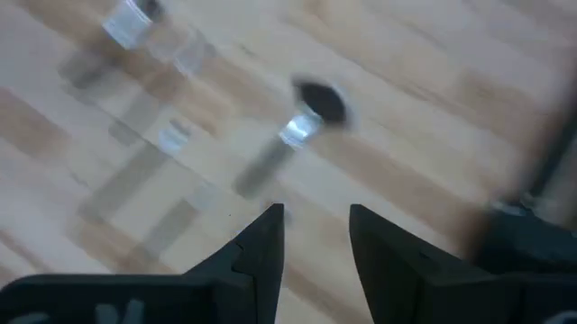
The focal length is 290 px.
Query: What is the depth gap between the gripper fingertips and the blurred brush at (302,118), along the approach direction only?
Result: 0.22 meters
